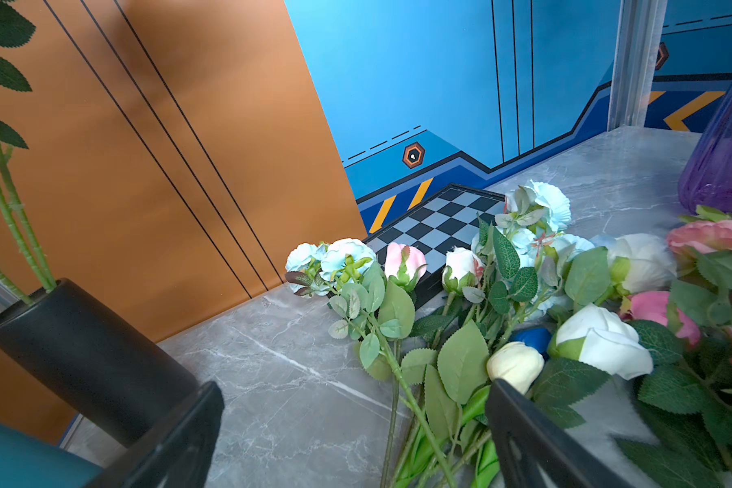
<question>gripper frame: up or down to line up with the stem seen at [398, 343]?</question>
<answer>down</answer>
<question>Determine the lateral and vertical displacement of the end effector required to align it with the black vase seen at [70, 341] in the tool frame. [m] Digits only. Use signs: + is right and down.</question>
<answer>-0.289, 0.122</answer>
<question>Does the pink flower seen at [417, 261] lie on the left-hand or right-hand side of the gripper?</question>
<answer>right</answer>
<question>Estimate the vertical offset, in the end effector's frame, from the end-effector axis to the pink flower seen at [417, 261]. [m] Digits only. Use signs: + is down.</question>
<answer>0.088</answer>
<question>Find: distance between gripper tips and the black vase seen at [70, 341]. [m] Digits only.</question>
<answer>0.343</answer>
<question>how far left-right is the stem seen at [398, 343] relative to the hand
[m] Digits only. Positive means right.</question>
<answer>0.044</answer>
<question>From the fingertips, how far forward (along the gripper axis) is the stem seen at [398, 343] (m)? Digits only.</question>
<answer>0.148</answer>
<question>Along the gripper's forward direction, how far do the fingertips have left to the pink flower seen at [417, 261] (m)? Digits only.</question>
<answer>0.229</answer>
